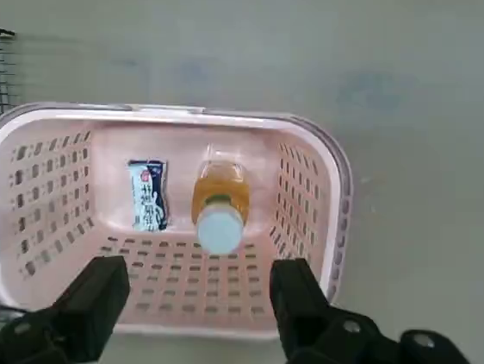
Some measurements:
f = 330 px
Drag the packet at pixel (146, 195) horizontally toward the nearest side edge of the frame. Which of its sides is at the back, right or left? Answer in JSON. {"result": "right"}
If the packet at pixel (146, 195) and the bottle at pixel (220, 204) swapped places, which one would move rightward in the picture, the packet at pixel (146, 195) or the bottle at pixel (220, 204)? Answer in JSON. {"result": "the packet"}
